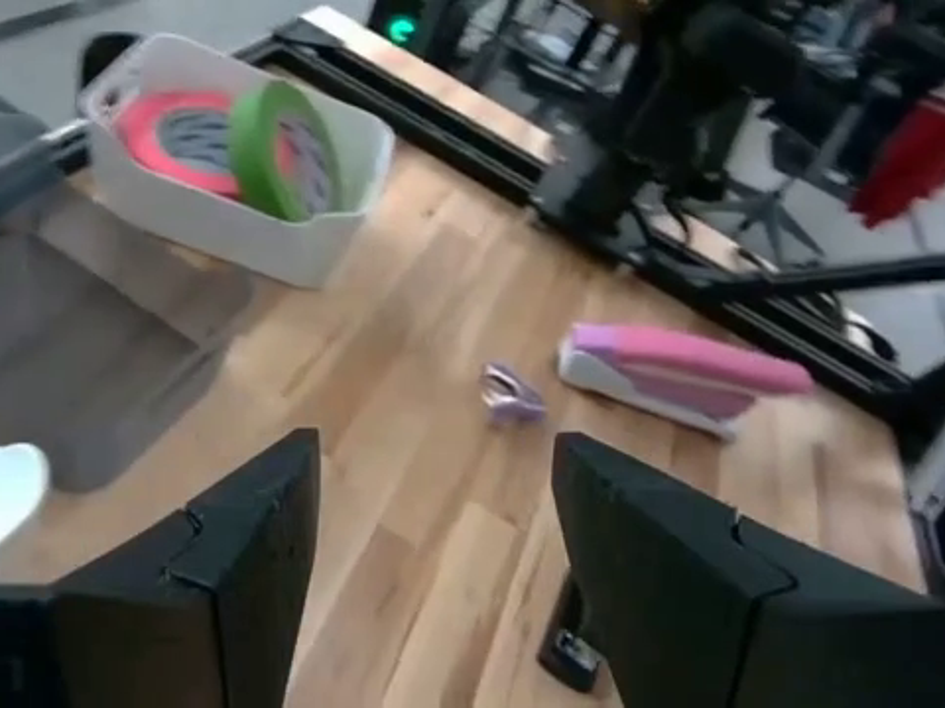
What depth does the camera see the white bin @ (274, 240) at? 44.4 cm
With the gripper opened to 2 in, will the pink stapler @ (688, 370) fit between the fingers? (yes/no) no
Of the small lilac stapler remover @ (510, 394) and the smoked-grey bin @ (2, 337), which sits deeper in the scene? the small lilac stapler remover
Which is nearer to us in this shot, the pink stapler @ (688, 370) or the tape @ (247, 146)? the tape
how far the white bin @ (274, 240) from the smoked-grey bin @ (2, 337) 17.9 cm
